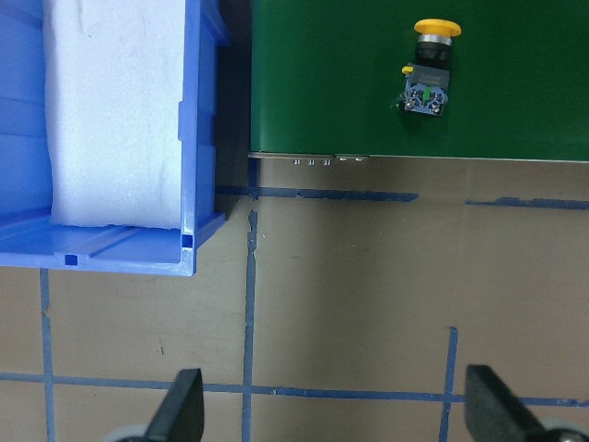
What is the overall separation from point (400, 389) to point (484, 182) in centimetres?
26.2

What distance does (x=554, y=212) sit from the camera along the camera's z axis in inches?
18.89

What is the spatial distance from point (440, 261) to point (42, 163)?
44.2cm

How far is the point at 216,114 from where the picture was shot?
465 millimetres

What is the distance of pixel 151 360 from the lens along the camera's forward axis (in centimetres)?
51.1

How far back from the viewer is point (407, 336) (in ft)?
1.648

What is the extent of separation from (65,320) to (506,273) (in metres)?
0.515

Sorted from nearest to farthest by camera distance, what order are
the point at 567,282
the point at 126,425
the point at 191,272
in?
the point at 191,272
the point at 567,282
the point at 126,425

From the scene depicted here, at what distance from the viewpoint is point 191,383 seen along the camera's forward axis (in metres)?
0.134

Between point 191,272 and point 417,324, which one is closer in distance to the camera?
point 191,272

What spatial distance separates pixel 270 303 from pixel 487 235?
10.17 inches

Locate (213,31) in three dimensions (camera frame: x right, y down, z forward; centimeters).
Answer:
(-7.5, -17.5, 39.8)

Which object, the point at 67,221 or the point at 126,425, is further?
the point at 126,425

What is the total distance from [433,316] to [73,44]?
19.03 inches

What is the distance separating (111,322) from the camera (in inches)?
19.88

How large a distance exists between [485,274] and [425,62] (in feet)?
0.821

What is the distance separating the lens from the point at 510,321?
498 millimetres

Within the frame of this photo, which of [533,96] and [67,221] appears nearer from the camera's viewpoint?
[533,96]

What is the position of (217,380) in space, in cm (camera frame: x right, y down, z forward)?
(-9.2, 19.1, 51.3)

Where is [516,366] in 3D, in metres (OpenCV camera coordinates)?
(0.263, 0.173, 0.506)

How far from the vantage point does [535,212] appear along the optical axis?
480 mm

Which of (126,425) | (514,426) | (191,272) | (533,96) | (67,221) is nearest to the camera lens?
(514,426)

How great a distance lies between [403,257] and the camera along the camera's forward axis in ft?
1.603
